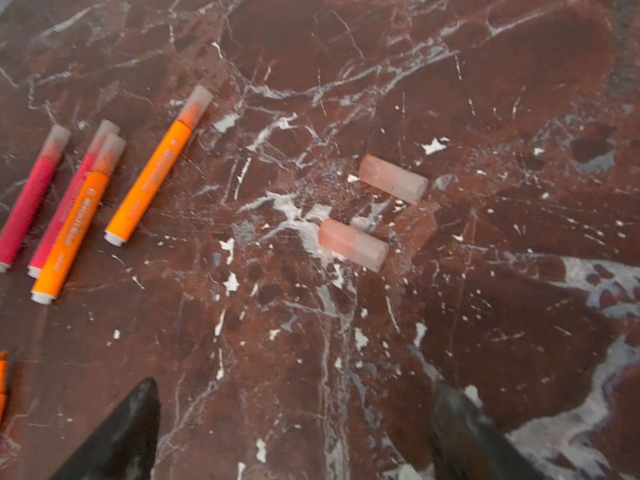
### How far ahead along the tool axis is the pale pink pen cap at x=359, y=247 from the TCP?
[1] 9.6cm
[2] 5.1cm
1

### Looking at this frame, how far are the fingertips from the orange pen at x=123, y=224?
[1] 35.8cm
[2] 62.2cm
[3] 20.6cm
3

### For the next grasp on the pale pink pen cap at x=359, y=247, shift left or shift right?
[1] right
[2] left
1

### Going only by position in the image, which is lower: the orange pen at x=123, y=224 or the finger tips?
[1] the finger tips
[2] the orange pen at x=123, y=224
1

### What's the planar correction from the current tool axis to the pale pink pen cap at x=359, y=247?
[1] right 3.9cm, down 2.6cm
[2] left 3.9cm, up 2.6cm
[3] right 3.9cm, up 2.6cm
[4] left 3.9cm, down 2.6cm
1

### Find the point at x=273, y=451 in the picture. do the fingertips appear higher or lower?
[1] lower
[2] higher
2

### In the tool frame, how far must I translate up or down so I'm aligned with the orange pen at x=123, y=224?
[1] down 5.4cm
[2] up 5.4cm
1

